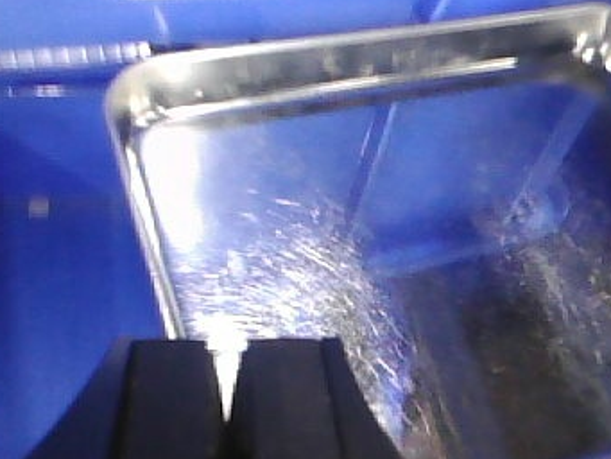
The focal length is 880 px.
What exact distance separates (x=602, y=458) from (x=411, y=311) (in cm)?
7.6

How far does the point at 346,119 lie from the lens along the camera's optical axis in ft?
1.29

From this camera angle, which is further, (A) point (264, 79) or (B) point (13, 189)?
(B) point (13, 189)

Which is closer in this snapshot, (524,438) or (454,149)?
(524,438)

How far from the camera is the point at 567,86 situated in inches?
16.64

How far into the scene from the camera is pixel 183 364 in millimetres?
108

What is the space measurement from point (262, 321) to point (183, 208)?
57mm

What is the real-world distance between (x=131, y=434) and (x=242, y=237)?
10.04 inches

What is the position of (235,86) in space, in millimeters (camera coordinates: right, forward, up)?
(-25, 322, 52)

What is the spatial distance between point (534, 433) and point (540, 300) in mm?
59

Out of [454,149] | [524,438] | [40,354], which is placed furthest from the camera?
[40,354]

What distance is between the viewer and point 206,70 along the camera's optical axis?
0.32 m

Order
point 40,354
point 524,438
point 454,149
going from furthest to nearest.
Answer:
point 40,354 → point 454,149 → point 524,438

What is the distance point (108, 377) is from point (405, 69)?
0.32 metres

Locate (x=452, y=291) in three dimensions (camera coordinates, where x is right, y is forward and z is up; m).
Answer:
(0.053, 0.336, -0.022)

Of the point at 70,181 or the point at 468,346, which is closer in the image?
the point at 468,346

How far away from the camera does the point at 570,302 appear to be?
0.36 m

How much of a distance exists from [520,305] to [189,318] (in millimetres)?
128

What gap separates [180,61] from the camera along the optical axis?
12.35 inches

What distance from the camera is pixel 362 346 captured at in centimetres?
32.3

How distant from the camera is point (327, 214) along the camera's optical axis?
0.37 metres

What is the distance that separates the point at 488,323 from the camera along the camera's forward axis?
33.7cm

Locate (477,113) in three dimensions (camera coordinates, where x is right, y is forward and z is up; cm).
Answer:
(8.0, 42.2, 5.4)
